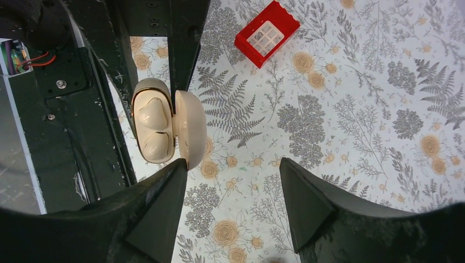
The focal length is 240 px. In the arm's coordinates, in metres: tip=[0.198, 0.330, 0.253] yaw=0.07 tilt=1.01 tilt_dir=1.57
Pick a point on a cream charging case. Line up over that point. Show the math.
Cream charging case: at (160, 125)
Going straight down, the gripper lands at: (218, 164)
Offset right in the picture ≈ -0.044 m
Offset up in the picture ≈ 0.021 m
Picture right, in the arm's axes = (cos(yaw), sin(yaw)) = (cos(0.07), sin(0.07)) = (0.998, 0.070)
Picture up, in the arm's axes = (-sin(yaw), cos(yaw)) = (-0.070, 0.998)
Move = offset right × picture right + offset up × picture up = -0.044 × (0.998, 0.070) + 0.021 × (-0.070, 0.998) = (-0.045, 0.018) m
Goal = tip + move = (0.198, 0.330) + (-0.045, 0.018) = (0.153, 0.348) m
Distance to move = √((-0.045)² + 0.018²) = 0.048 m
Lined up before the move (within 0.02 m)? 0.048 ≥ 0.02, so no
